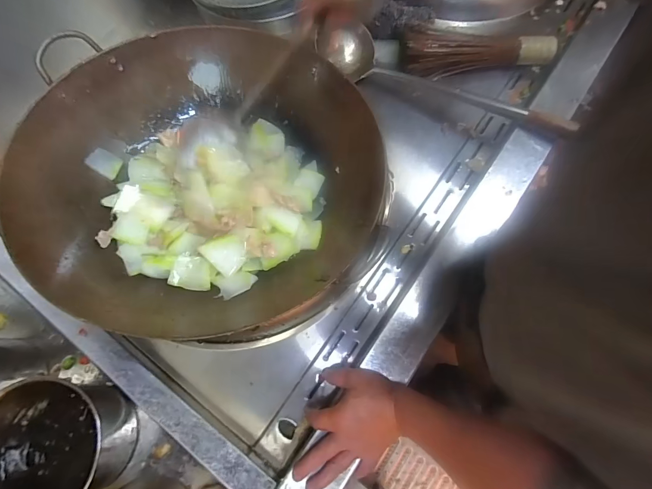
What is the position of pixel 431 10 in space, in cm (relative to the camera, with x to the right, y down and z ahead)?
(21.2, -46.9, 69.1)

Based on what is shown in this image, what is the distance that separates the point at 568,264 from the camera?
276 mm

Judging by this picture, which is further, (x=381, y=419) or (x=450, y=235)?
(x=450, y=235)

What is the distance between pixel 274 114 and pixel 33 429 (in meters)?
0.566

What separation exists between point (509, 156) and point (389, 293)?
29.9 centimetres

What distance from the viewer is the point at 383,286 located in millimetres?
568

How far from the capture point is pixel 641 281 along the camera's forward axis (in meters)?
0.210

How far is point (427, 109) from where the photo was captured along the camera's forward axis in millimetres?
660

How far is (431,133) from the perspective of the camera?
65.2cm

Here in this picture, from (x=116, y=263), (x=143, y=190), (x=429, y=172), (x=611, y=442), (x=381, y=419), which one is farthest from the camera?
(x=429, y=172)

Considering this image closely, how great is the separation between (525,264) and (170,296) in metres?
0.423

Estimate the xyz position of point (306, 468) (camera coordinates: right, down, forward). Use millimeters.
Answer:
(-25, 283, 435)

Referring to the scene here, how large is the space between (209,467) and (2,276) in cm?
43.8

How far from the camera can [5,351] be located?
46.8 cm

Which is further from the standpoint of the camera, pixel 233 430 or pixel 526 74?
pixel 526 74

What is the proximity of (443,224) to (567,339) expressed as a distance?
341 millimetres

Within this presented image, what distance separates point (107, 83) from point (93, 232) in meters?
0.239

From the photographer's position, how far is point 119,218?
1.642 feet

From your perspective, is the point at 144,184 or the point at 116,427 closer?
the point at 116,427

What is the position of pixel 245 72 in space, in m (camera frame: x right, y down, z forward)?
(-0.140, -0.300, 0.602)

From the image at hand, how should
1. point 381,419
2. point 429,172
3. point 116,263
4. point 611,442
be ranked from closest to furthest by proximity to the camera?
1. point 611,442
2. point 381,419
3. point 116,263
4. point 429,172

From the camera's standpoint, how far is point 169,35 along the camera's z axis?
0.553m

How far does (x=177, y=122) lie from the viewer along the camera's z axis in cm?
59.7
